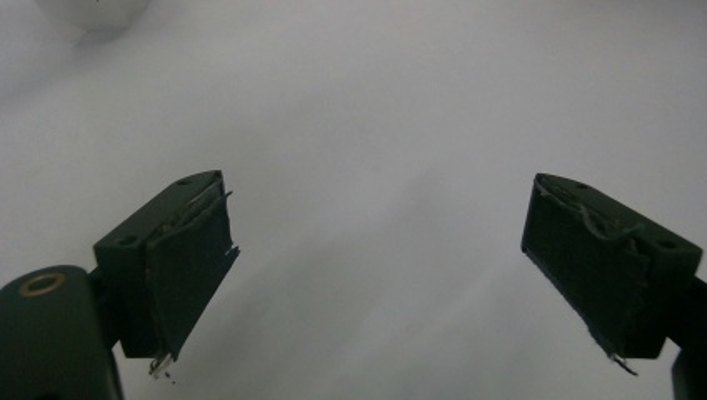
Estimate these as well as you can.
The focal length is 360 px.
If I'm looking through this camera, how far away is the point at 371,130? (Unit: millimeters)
That's 167 millimeters.
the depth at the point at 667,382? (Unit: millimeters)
Its depth is about 130 millimeters.
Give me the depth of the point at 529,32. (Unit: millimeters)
Close to 215 millimeters.
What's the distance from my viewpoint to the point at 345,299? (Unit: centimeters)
13.1 centimeters.
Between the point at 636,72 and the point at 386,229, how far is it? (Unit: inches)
Straight line: 7.4 inches.
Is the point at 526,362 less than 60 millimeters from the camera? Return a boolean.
false
